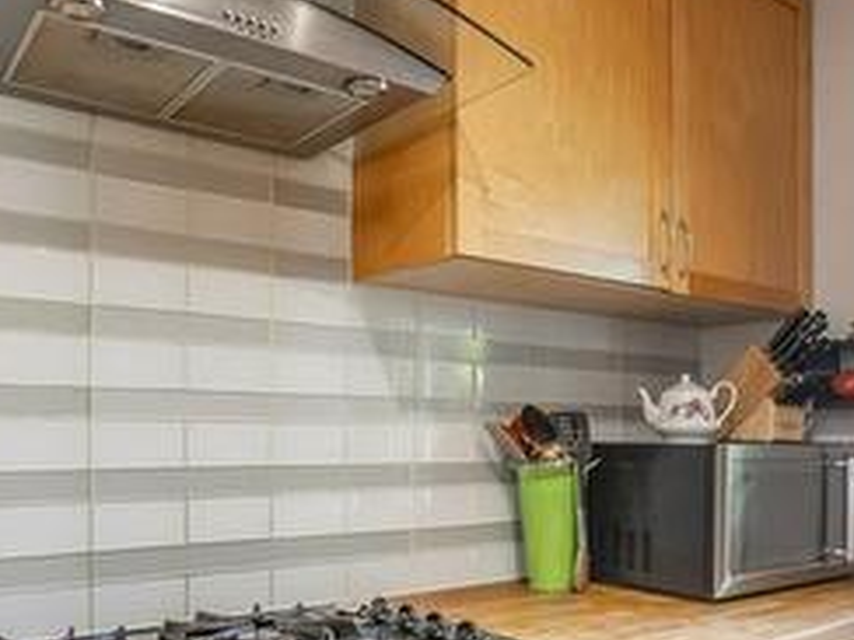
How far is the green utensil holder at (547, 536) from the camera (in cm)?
176.1
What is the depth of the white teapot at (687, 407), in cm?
182.9
